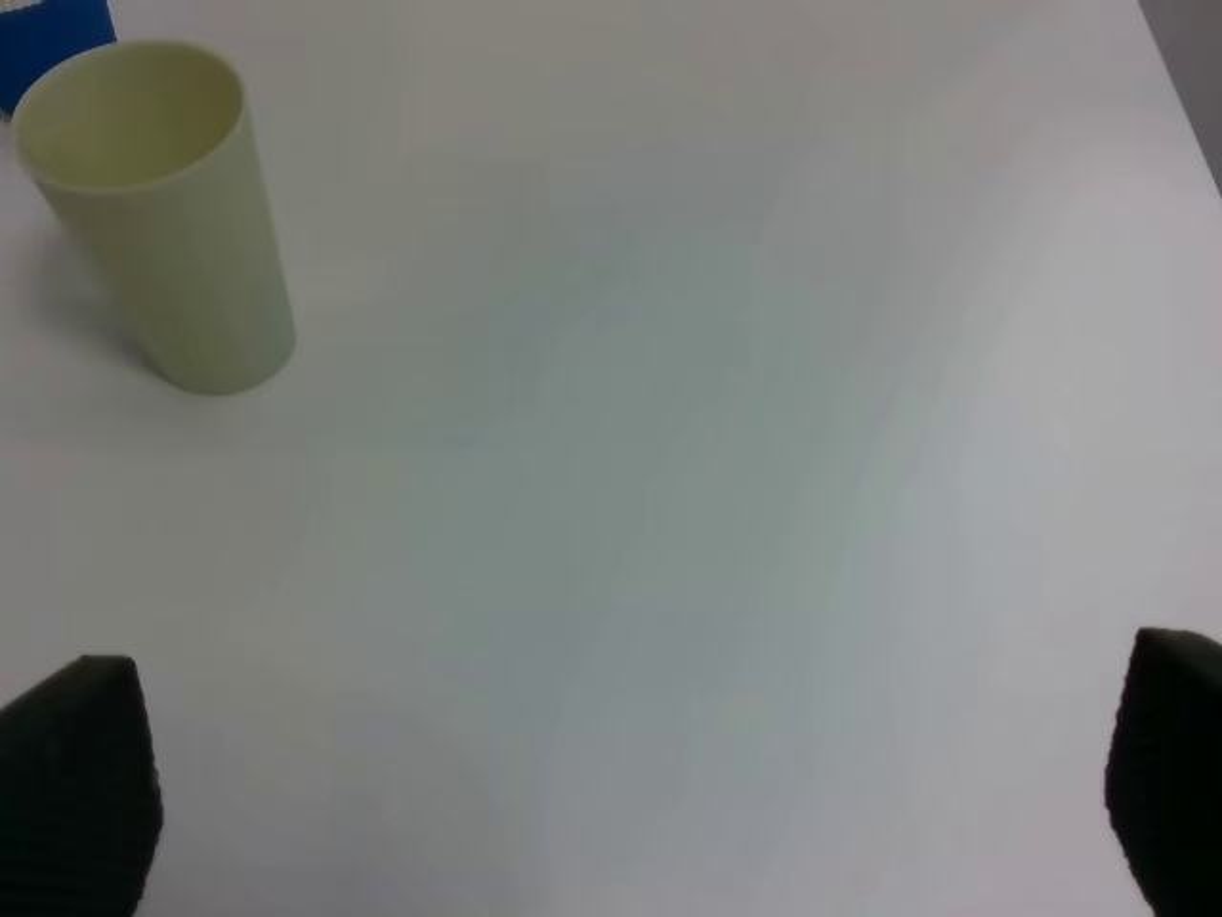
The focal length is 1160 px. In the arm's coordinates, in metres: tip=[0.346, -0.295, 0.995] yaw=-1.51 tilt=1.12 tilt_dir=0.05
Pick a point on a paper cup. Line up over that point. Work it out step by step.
Paper cup: pixel (195, 258)
Going straight down, the gripper lands: below the image
Gap right in the image ≈ -0.130 m
Gap up in the image ≈ 0.252 m
Image right, in the arm's axes = (cos(yaw), sin(yaw)) = (cos(-1.51), sin(-1.51)) = (0.061, -0.998)
Image up, in the arm's axes = (-sin(yaw), cos(yaw)) = (0.998, 0.061)
Move = gap right * image right + gap up * image up = -0.130 * (0.061, -0.998) + 0.252 * (0.998, 0.061) = (0.244, 0.145) m
Goal = tip + move = (0.346, -0.295) + (0.244, 0.145) = (0.590, -0.150) m
Length of the move = sqrt(0.244^2 + 0.145^2) = 0.284 m
Lined up before moving (within 0.02 m)? 0.284 >= 0.02, so no
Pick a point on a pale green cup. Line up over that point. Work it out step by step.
Pale green cup: pixel (163, 218)
Going straight down, the gripper lands: below the image
Gap right in the image ≈ -0.133 m
Gap up in the image ≈ 0.242 m
Image right, in the arm's axes = (cos(yaw), sin(yaw)) = (cos(-1.51), sin(-1.51)) = (0.061, -0.998)
Image up, in the arm's axes = (-sin(yaw), cos(yaw)) = (0.998, 0.061)
Move = gap right * image right + gap up * image up = -0.133 * (0.061, -0.998) + 0.242 * (0.998, 0.061) = (0.233, 0.147) m
Goal = tip + move = (0.346, -0.295) + (0.233, 0.147) = (0.579, -0.148) m
Length of the move = sqrt(0.233^2 + 0.147^2) = 0.275 m
Lined up before moving (within 0.02 m)? 0.275 >= 0.02, so no
